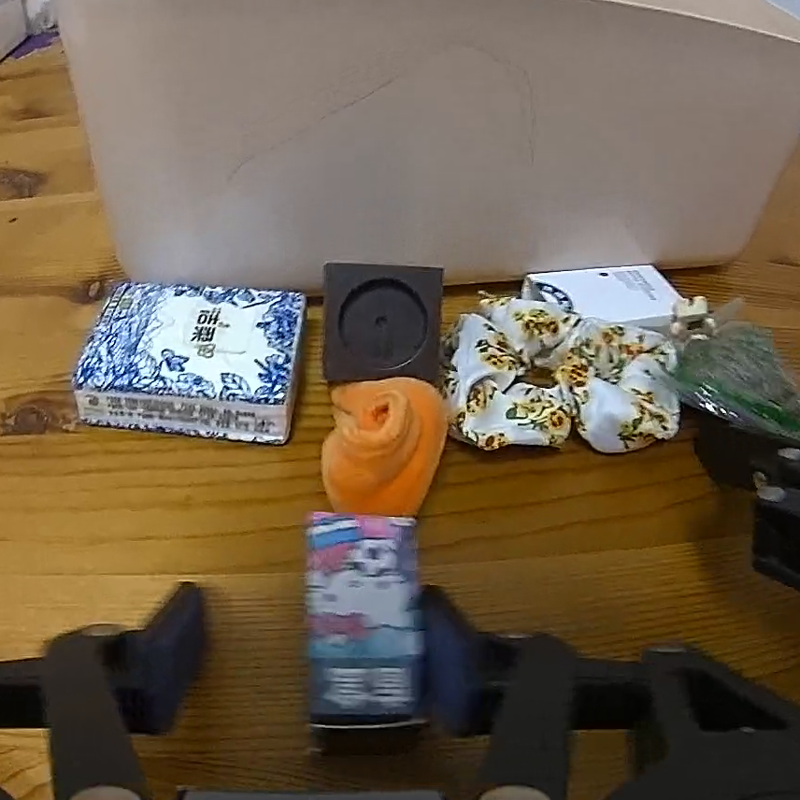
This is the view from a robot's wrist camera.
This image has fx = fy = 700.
If only the left half of the picture were kept, would the blue-white patterned box at column 172, row 358 be cropped out?
[1] no [2] yes
Answer:
[1] no
If the robot shifts sideways to the camera's left, does it go away from or toward the blue-white patterned box at column 172, row 358?
[1] toward [2] away from
Answer:
[1] toward
